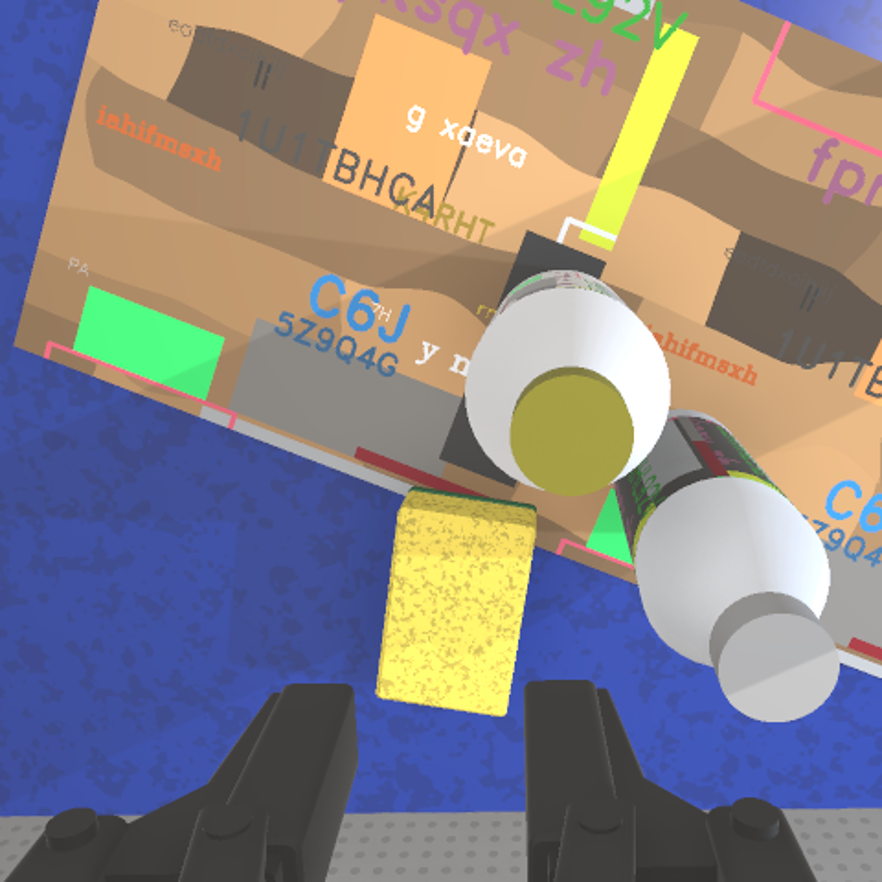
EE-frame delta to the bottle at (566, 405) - Right 0.023m, up 0.022m and forward 0.102m.
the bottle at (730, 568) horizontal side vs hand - Right.
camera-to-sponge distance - 0.374m.
